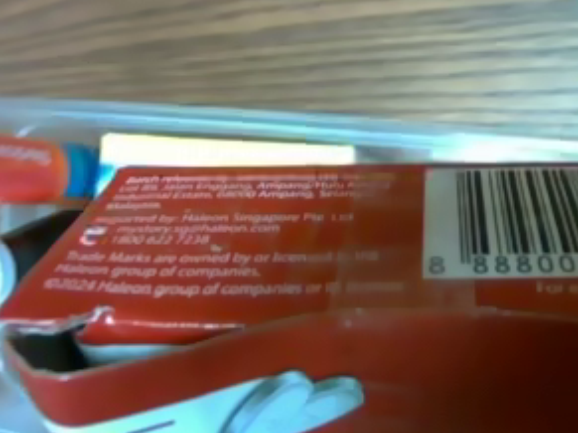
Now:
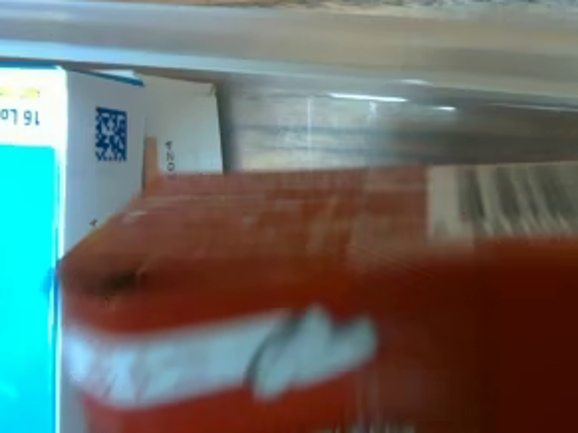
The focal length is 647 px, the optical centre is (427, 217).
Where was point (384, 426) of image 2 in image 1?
moved
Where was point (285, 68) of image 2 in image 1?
[422, 157]
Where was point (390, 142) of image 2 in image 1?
hidden
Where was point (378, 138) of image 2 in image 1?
hidden
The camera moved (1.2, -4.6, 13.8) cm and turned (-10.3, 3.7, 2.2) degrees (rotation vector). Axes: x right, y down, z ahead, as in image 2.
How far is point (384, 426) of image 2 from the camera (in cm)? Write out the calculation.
Same point in image 1: it moved, so can't triangulate
Depth ~ 6.1 cm
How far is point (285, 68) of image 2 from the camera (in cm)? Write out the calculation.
Same point in image 1: (422, 157)
Lens distortion: small
Corrected for the turn = (422, 157) rotated by (10.3, -3.7, -2.2) degrees = (374, 37)
Disparity in x = 374 - 285 = 89 px
Pixels from centre = 374 - 427 = -53 px
Depth = (focal length * move right - pixels from centre * move ahead) / disparity = (647 * 1.2 - (-53) * 13.8) / 89 = (776.4 - (-731.4)) / 89 = 1507.8 / 89 = 16.9 cm
